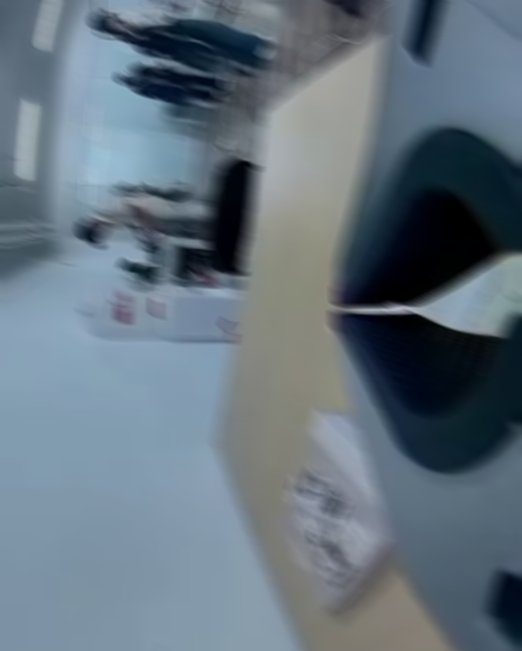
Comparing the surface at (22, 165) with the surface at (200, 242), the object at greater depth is the surface at (22, 165).
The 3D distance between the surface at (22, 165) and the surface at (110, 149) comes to 149 centimetres.
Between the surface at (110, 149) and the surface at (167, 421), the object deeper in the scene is the surface at (110, 149).
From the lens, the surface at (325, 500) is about 36 centimetres away.
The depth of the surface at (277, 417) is 57 centimetres.
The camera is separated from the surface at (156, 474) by 75 centimetres.
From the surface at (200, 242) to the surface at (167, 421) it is 167 centimetres.
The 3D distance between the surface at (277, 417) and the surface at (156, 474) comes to 47 centimetres.
